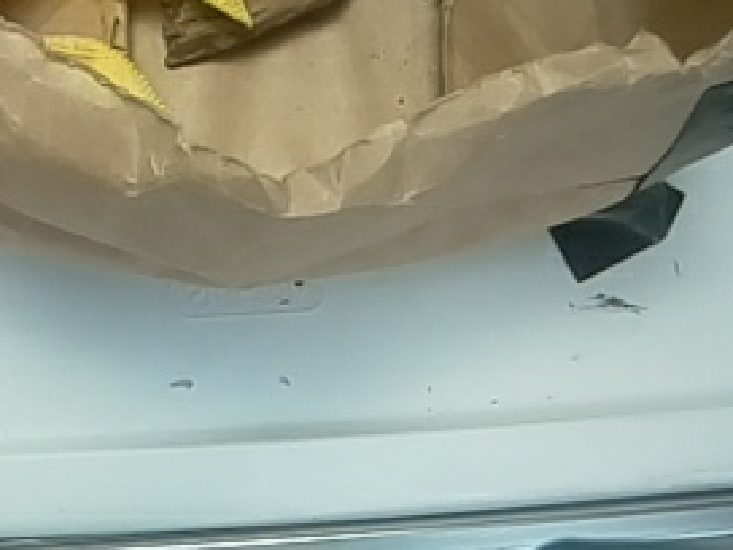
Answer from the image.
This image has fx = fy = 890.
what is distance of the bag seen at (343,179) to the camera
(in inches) 6.3 in
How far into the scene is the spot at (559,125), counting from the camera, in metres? 0.181 m
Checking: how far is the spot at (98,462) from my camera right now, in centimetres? 26.8 cm
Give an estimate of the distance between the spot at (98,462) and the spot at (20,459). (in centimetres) 2.5 cm
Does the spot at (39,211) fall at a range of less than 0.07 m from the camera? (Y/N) N
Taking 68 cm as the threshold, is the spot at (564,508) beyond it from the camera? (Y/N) N
